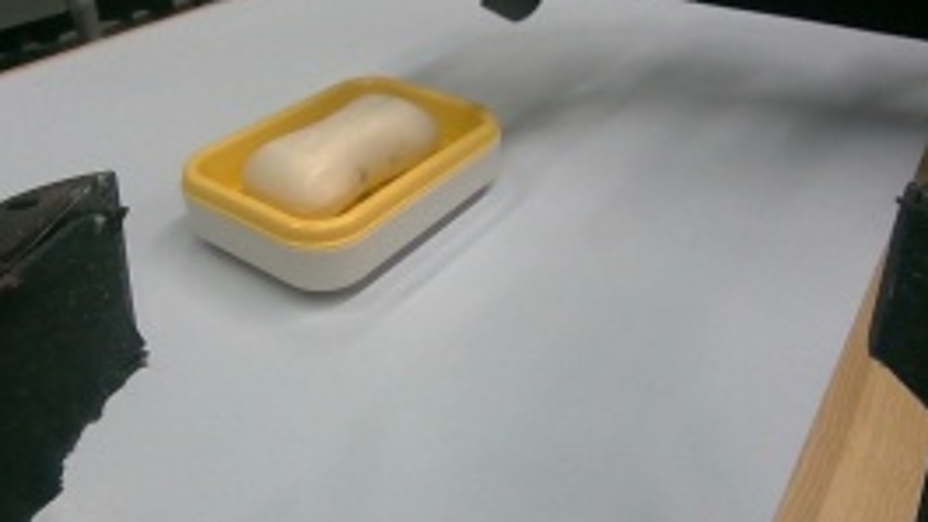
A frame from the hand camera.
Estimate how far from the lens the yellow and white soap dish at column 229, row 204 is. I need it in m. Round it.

0.30

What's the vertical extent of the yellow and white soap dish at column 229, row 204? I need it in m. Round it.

0.04

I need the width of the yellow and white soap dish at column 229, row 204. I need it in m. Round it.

0.13

